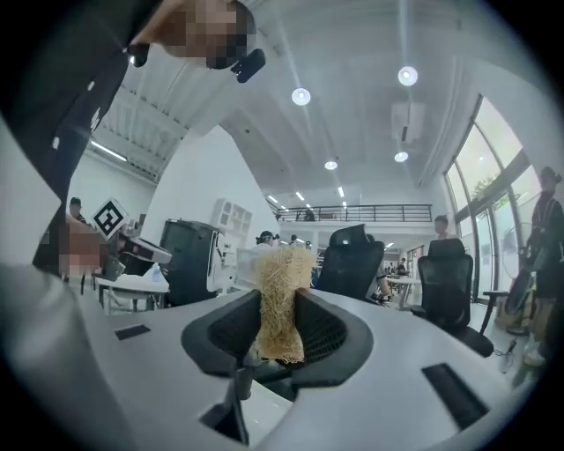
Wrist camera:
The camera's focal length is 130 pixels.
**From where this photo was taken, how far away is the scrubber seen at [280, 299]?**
Roughly 0.10 meters

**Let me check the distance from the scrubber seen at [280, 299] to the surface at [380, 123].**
Roughly 5.83 meters

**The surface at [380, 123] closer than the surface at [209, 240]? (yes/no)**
No

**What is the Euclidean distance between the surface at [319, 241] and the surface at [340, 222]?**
Roughly 1.33 meters

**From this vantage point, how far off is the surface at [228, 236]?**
Roughly 2.93 meters

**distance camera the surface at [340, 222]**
Roughly 5.52 meters

